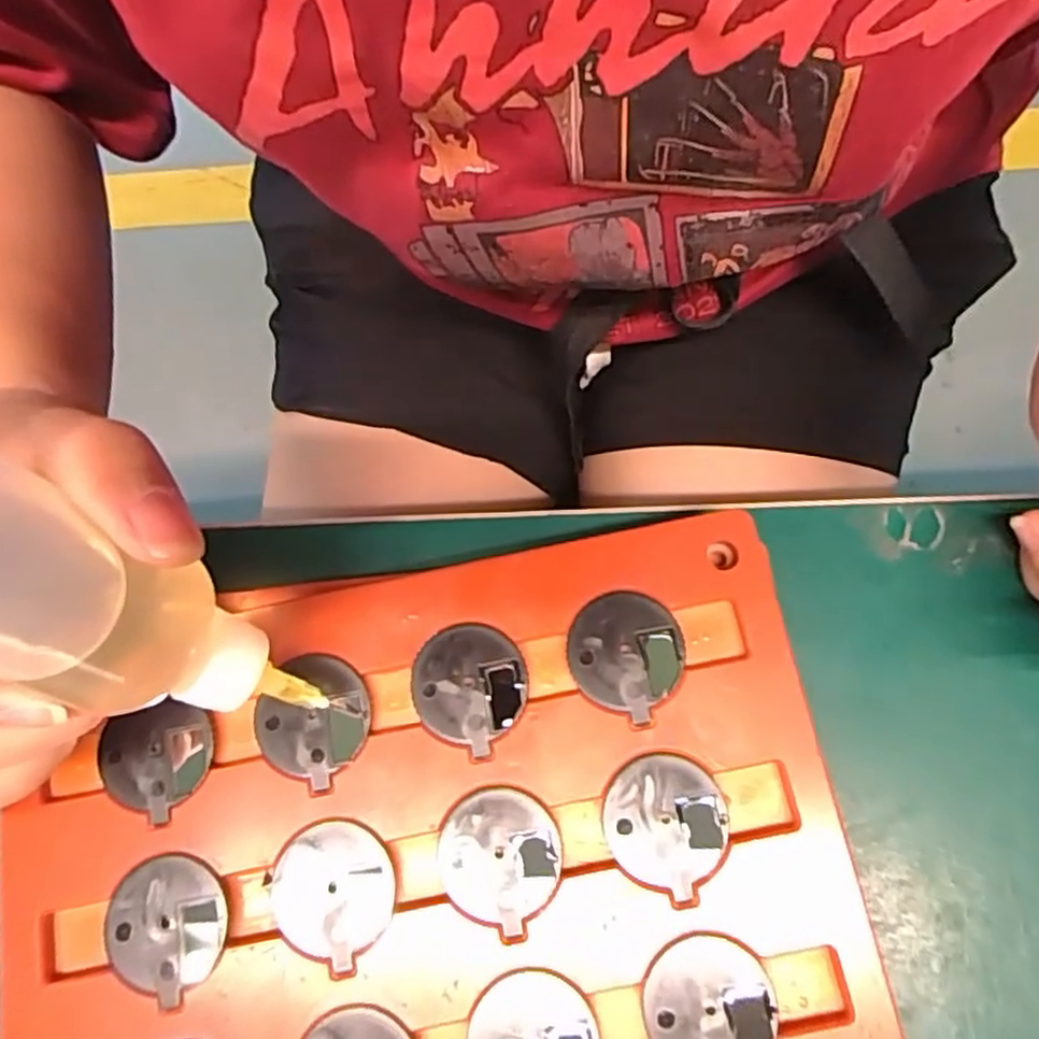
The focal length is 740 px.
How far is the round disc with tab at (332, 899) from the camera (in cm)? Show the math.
Edges: (336, 819), (336, 979)
True size ≈ 3.7 cm
Size in the image = 979 - 819 = 160 px
Distance from the camera = focal length * true size / size in the image = 740 * 3.7 / 160 = 17.1 cm
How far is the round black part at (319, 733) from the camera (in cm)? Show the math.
Edges: (352, 666), (275, 769)
True size ≈ 3.1 cm
Size in the image = sqrt((352 - 275)^2 + (769 - 666)^2) = 129 px
Distance from the camera = focal length * true size / size in the image = 740 * 3.1 / 129 = 17.8 cm
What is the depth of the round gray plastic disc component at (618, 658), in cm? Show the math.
Edges: (634, 591), (634, 725)
True size ≈ 3.3 cm
Size in the image = 725 - 591 = 134 px
Distance from the camera = focal length * true size / size in the image = 740 * 3.3 / 134 = 18.2 cm
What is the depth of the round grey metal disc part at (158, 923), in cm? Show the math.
Edges: (168, 853), (168, 1011)
True size ≈ 3.6 cm
Size in the image = 1011 - 853 = 158 px
Distance from the camera = focal length * true size / size in the image = 740 * 3.6 / 158 = 16.9 cm
